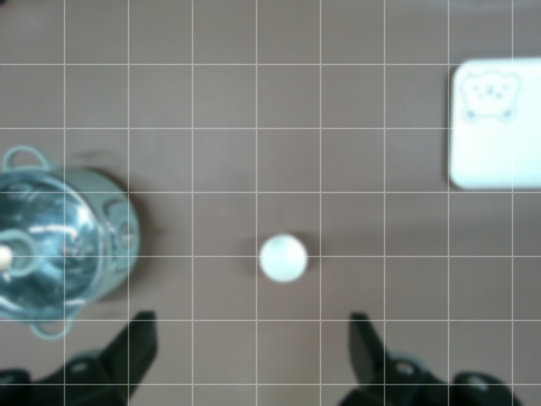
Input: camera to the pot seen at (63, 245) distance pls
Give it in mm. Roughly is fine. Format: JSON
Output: {"value_mm": 513}
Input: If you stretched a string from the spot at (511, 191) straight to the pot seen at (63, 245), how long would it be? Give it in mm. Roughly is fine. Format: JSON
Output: {"value_mm": 773}
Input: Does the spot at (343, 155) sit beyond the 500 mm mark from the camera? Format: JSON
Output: {"value": true}
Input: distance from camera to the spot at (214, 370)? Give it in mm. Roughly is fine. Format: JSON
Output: {"value_mm": 649}
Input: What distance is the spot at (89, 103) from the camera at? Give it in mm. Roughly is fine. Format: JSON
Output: {"value_mm": 605}
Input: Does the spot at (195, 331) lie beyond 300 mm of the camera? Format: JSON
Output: {"value": true}
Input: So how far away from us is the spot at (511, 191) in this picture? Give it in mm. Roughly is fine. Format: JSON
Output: {"value_mm": 590}
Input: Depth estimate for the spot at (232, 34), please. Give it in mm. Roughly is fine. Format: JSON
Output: {"value_mm": 582}
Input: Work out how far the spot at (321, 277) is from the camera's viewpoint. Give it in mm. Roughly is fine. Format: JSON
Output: {"value_mm": 622}
